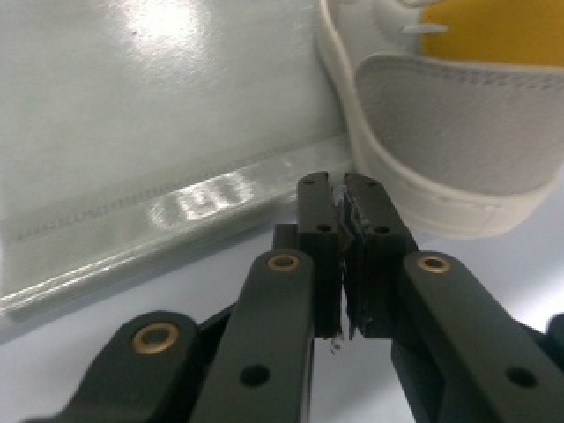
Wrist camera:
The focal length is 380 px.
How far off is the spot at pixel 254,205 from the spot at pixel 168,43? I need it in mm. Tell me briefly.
Just about 92 millimeters.
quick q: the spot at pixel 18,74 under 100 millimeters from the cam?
no
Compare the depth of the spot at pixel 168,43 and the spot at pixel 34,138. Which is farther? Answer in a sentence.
The spot at pixel 168,43 is more distant.
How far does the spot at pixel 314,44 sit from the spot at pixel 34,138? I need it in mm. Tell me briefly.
Somewhere around 122 millimeters.
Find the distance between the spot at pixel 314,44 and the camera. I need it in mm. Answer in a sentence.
The depth is 180 millimeters.
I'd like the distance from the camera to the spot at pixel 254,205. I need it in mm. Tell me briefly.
Roughly 132 millimeters.
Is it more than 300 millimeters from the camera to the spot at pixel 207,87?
no
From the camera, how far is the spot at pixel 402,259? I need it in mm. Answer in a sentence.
That's 79 millimeters.
